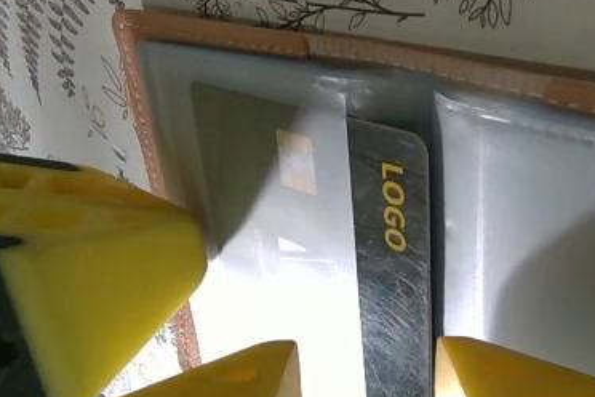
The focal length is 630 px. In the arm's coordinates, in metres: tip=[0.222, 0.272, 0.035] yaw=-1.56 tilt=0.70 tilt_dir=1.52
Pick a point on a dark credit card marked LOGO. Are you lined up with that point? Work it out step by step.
Dark credit card marked LOGO: at (392, 260)
Where the gripper would land if lowered vertically: (433, 310)
Offset right in the image ≈ -0.009 m
Offset up in the image ≈ 0.007 m
Image right, in the arm's axes = (cos(yaw), sin(yaw)) = (cos(-1.56), sin(-1.56)) = (0.011, -1.000)
Image up, in the arm's axes = (-sin(yaw), cos(yaw)) = (1.000, 0.011)
Move = offset right × image right + offset up × image up = -0.009 × (0.011, -1.000) + 0.007 × (1.000, 0.011) = (0.007, 0.009) m
Target = tip + move = (0.222, 0.272) + (0.007, 0.009) = (0.229, 0.281) m
Length of the move = √(0.007² + 0.009²) = 0.011 m
Lined up (within 0.02 m)? 0.011 < 0.02, so yes
